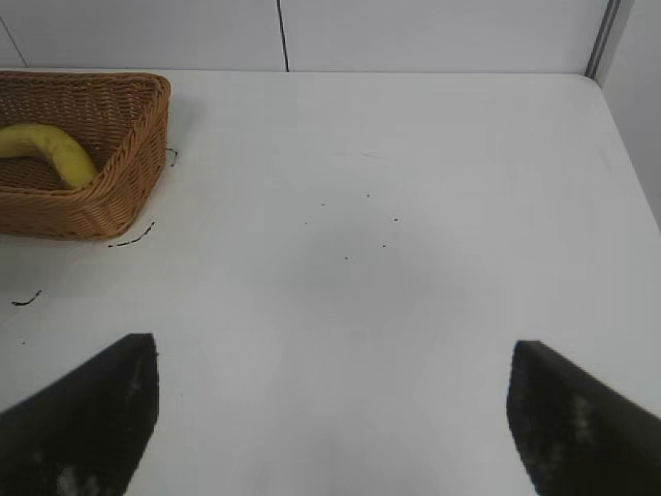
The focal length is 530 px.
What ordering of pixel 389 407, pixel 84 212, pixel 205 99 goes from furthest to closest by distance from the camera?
pixel 205 99 > pixel 84 212 > pixel 389 407

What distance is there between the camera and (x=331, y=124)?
2.058 feet

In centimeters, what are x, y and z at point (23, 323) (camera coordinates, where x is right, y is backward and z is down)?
(-25.0, -43.0, 7.0)

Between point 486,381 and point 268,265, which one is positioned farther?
point 268,265

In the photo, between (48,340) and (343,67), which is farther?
(343,67)

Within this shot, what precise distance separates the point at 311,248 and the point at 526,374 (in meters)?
0.375

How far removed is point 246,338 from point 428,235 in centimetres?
19.2

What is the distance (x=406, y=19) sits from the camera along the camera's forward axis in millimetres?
655

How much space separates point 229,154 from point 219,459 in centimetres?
34.0

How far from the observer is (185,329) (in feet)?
1.384

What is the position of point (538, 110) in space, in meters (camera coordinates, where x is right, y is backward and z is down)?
(0.244, -0.637, -0.151)

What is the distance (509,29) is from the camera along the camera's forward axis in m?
0.653

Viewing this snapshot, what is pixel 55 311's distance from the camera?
438 mm

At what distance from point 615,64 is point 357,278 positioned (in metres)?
0.441

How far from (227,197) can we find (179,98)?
215 mm

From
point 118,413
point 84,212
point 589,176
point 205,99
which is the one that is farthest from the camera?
point 205,99

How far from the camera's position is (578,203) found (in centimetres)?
51.8

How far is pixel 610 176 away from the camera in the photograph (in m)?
0.545

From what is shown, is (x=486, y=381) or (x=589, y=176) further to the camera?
(x=589, y=176)

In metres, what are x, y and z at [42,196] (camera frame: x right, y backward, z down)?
(-0.230, -0.422, -0.031)

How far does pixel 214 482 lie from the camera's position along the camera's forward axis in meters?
0.338

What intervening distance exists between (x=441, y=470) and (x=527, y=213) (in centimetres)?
26.7

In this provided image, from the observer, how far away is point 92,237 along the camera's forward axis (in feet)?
1.588
